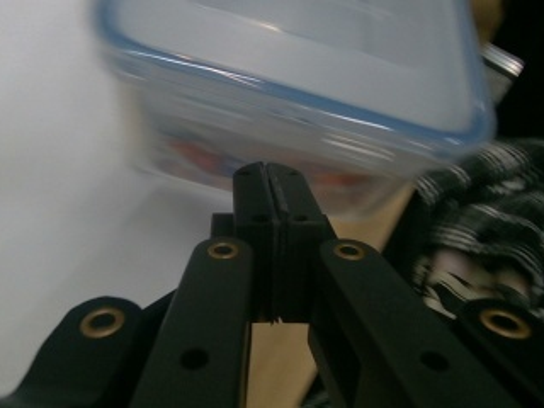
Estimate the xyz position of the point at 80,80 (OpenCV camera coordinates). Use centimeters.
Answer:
(-8.9, -5.8, 16.5)

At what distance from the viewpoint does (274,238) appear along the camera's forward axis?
8.6 cm

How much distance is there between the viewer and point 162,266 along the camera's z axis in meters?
0.14

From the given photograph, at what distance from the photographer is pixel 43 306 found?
0.387 ft

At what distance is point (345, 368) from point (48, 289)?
10.4 centimetres

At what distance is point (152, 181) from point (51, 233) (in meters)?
0.04

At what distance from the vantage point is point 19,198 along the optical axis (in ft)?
0.43

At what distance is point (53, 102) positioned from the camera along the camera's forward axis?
15.5cm

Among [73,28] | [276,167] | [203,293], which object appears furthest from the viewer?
[73,28]

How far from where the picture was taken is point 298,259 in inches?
3.42

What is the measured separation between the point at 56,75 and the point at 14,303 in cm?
10.5

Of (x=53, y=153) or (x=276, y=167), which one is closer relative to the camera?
(x=276, y=167)

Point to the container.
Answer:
[305,102]

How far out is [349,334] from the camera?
65 mm

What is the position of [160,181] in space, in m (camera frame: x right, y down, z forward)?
(-0.047, -0.010, 0.152)

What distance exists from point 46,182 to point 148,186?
0.04 metres

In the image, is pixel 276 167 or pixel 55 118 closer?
pixel 276 167

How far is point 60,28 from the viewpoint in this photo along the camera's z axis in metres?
0.18
